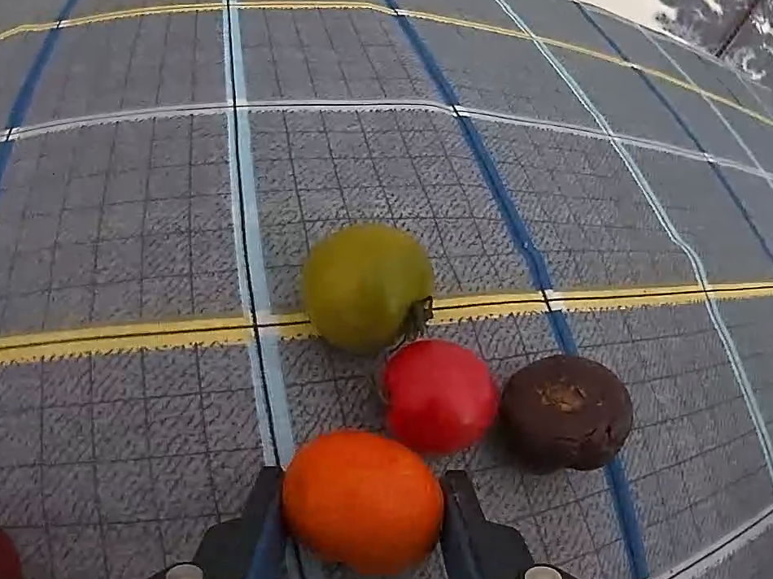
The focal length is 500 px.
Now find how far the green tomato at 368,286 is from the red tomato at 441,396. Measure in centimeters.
approx 3.3 centimeters
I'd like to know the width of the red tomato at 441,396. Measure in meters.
Maybe 0.031 meters.
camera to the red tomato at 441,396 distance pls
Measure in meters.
The depth is 0.120 meters.
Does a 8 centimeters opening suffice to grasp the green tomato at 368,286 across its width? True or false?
true
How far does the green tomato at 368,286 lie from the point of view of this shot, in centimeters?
I'd say 12.6 centimeters.
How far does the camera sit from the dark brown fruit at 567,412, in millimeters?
About 126 millimeters.
